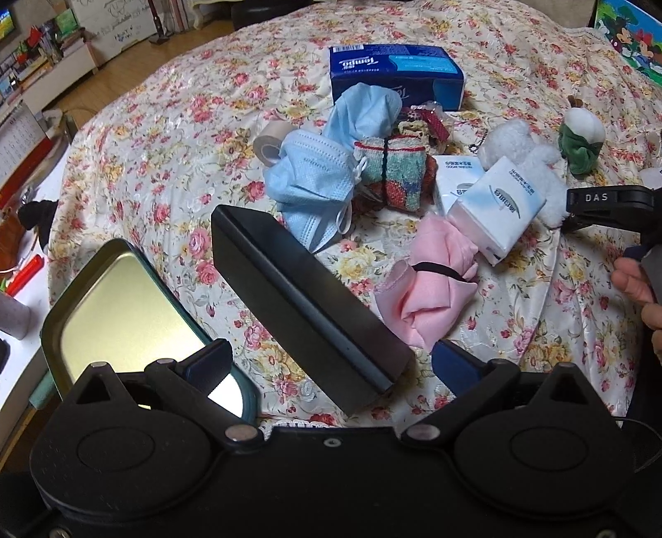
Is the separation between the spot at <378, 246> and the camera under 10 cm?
Nope.
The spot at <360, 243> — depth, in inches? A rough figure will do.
The depth is 9 in.
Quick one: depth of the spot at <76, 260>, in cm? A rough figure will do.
Looks like 31 cm.
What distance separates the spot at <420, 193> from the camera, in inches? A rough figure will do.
It's about 10 in away.
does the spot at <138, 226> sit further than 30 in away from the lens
Nope.
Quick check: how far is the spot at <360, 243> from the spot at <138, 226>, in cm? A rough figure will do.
Somewhere around 25 cm.
